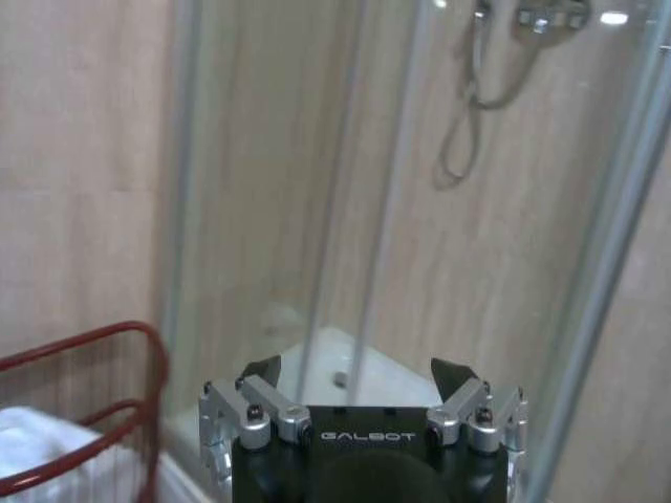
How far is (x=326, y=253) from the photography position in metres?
0.594

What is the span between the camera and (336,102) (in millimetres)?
571

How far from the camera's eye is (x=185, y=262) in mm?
751

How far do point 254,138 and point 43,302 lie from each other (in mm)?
421

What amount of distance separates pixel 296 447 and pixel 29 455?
0.593m

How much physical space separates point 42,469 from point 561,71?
138.1cm

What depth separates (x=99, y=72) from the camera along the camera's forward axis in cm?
58.9

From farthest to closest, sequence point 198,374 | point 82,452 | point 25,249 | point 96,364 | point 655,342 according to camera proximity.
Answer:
point 655,342 > point 198,374 > point 96,364 > point 25,249 > point 82,452

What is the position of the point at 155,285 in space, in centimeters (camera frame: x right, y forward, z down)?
(-40.6, 75.4, 5.3)

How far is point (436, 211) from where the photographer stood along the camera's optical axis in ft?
4.107

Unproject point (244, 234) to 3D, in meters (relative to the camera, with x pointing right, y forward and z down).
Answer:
(-0.189, 0.683, -0.029)

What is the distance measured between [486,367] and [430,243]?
1.253 feet

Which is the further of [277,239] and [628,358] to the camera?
[628,358]

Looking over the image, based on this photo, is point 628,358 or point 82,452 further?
point 628,358

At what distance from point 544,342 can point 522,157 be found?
0.459m

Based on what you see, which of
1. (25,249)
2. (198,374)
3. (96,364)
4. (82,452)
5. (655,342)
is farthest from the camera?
(655,342)

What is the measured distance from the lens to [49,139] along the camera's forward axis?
1.809 feet

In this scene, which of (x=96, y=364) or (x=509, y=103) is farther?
(x=509, y=103)

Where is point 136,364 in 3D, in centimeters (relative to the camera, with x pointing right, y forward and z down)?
(-43.6, 73.3, 17.9)

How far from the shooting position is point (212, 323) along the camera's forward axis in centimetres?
74.2

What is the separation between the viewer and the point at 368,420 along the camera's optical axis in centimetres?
14.9

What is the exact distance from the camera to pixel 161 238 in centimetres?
74.2

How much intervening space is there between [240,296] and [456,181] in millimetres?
844
